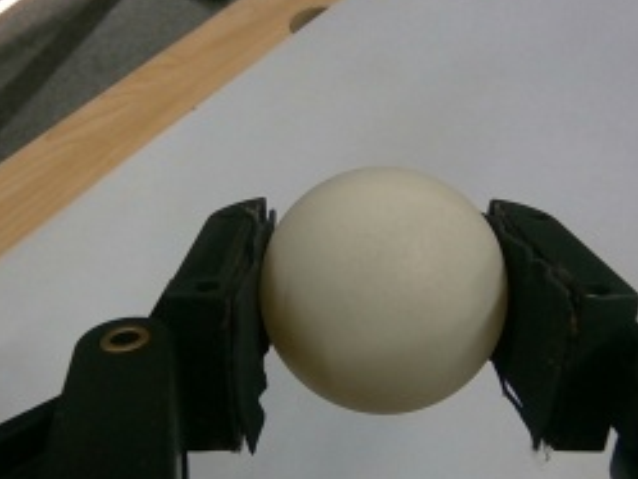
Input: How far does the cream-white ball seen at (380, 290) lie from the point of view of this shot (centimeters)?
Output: It's about 8.1 centimetres away.
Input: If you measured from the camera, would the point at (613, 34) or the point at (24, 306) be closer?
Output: Going with the point at (24, 306).
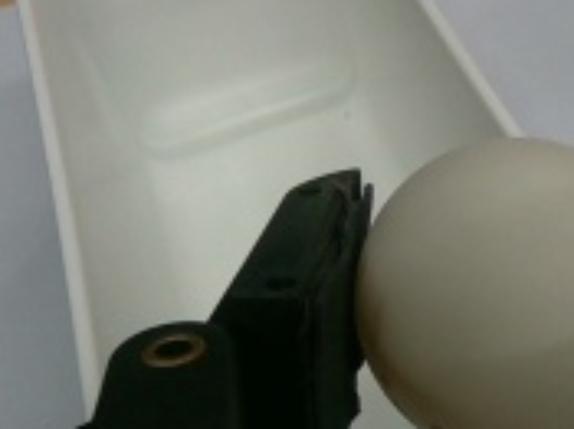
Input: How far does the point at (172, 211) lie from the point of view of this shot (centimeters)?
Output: It's about 27.1 centimetres away.
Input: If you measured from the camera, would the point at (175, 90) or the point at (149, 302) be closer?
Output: Going with the point at (149, 302).
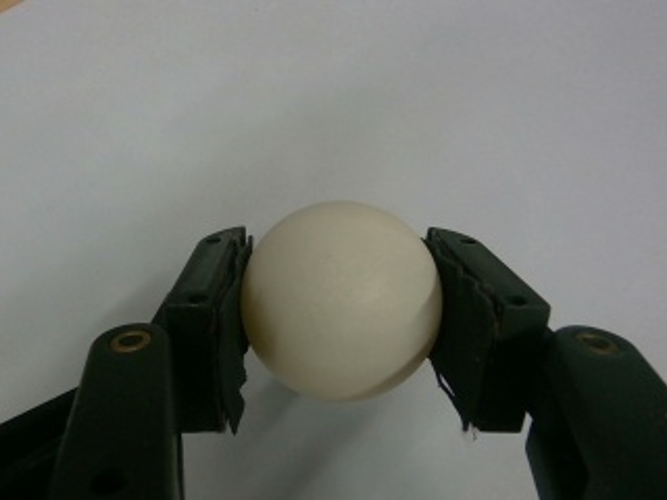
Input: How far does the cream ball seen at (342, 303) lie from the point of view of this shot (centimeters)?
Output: It's about 7.1 centimetres away.
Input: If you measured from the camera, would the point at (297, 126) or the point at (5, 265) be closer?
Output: Going with the point at (5, 265).
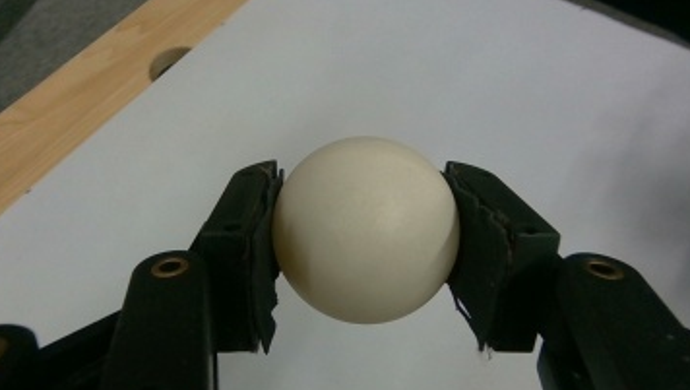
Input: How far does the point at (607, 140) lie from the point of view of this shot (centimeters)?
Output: It's about 32.0 centimetres away.
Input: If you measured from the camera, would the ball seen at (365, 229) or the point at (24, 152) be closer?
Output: Going with the ball seen at (365, 229).
